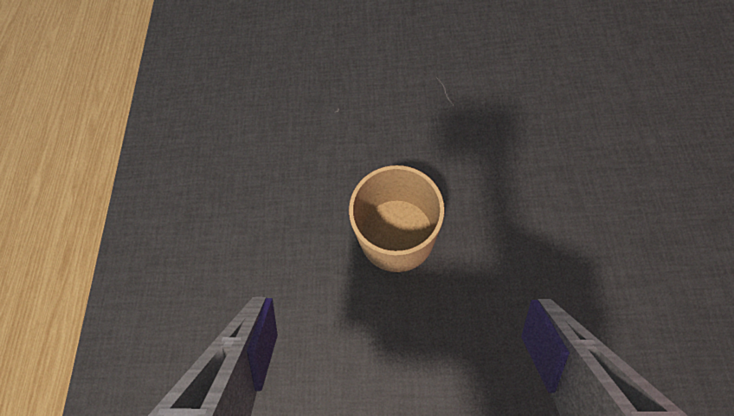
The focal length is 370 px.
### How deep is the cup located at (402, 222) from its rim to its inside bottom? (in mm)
46

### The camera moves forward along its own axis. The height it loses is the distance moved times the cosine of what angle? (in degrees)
20

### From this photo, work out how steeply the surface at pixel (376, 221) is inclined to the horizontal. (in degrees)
0

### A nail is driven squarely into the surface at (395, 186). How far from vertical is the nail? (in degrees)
90

